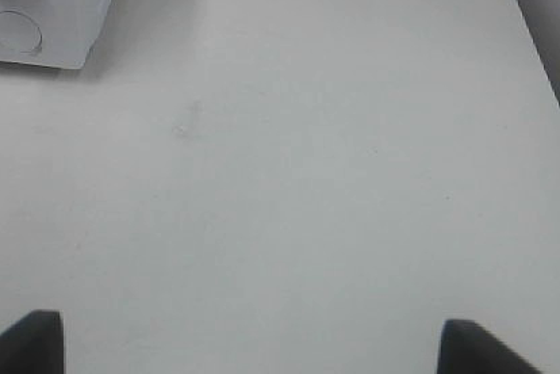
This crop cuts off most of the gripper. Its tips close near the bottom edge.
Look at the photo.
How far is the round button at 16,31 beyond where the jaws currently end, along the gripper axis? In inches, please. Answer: Around 15.8 in
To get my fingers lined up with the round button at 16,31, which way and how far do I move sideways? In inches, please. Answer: 6.6 in to the left
